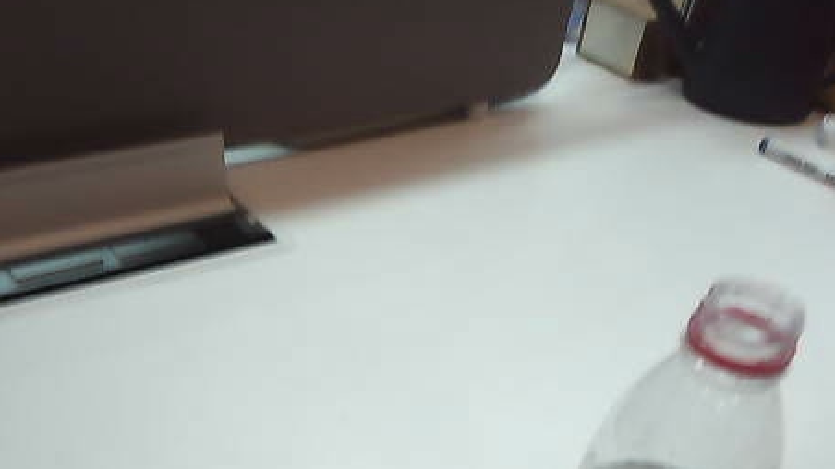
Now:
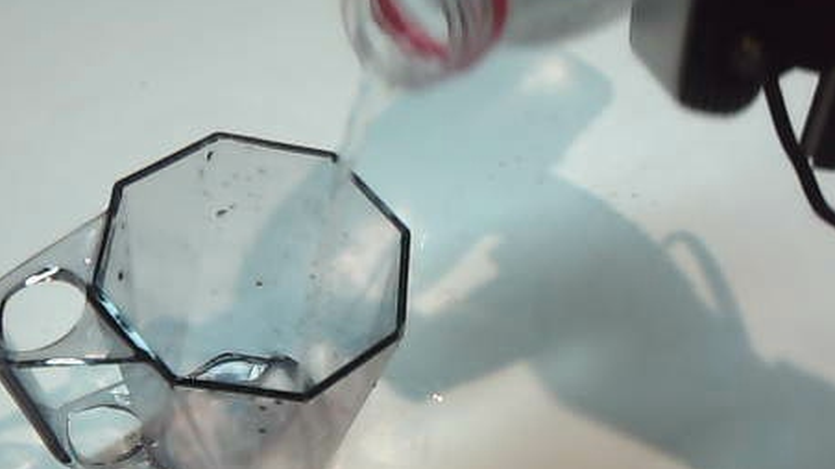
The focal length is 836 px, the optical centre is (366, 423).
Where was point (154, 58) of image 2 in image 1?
out of view
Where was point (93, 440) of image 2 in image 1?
out of view
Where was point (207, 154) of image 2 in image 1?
out of view
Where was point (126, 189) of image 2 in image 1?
out of view
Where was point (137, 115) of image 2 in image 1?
out of view
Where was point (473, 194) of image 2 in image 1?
out of view
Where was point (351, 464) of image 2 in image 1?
out of view
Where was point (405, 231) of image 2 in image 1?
out of view
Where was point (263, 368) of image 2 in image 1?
out of view
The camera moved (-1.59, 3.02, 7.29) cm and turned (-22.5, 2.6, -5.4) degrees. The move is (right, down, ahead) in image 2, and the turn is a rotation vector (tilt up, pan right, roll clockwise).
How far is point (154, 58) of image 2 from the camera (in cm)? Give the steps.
Same point in image 1: out of view, so can't triangulate
Depth by eye ~ 36.8 cm
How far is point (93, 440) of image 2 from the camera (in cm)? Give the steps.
Same point in image 1: out of view, so can't triangulate
Depth by eye ~ 29.0 cm
